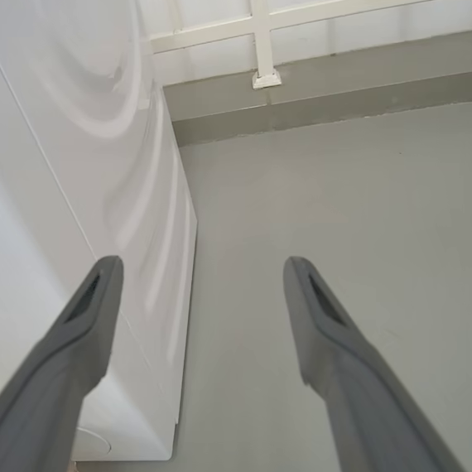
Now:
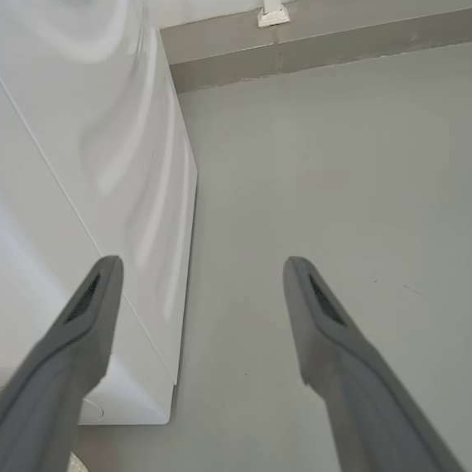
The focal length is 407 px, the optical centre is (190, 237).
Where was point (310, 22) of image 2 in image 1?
[301, 85]
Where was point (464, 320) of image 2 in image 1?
[443, 363]
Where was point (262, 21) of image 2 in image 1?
[256, 83]
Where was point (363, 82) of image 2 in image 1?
[349, 140]
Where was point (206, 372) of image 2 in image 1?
[206, 411]
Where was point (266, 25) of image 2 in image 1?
[260, 87]
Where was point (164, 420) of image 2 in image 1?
[167, 456]
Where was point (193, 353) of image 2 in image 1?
[193, 392]
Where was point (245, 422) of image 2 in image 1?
[242, 459]
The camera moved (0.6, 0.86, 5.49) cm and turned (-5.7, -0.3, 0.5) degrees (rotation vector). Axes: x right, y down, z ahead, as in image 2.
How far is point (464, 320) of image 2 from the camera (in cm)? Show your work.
Same point in image 1: (443, 363)
Lens distortion: small
Corrected for the turn = (443, 363) rotated by (5.7, 0.3, -0.5) degrees = (440, 318)
Parallax in x = 440 - 464 = -24 px
Pixels from centre = 440 - 190 = 250 px
Depth = (focal length × move right - pixels from centre × move ahead) / parallax = (407 × 0.6 - 250 × 5.49) / (-24) = (244.2 - 1372.5) / (-24) = -1128.3 / (-24) = 47.0 cm
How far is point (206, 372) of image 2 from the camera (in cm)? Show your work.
Same point in image 1: (206, 411)
Lens distortion: small
Corrected for the turn = (206, 411) rotated by (5.7, 0.3, -0.5) degrees = (209, 365)
Parallax in y = 365 - 372 = -7 px, too small to triangulate
Depth ≈ 50.4 cm
